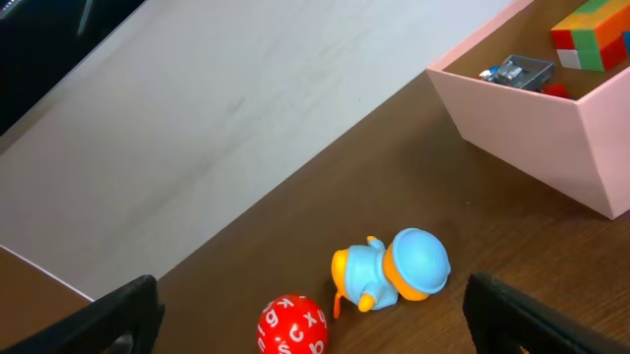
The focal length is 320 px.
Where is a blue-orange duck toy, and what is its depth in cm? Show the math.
Position in the image: (377, 271)
Endpoints: (334, 281), (447, 257)
Apparent span = √((447 - 334)² + (281 - 257)²) = 116 px
Physical span ≈ 10.1 cm
Distance = focal length · physical span / apparent span = 320 · 10.1 / 116 = 27.9 cm
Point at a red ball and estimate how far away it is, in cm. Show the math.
Position in the image: (291, 324)
Endpoints: (258, 324), (326, 324)
Apparent span = 326 - 258 = 68 px
Physical span ≈ 5.9 cm
Distance = focal length · physical span / apparent span = 320 · 5.9 / 68 = 27.8 cm
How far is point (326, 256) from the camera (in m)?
0.39
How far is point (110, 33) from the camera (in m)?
0.51
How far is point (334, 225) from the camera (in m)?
0.43
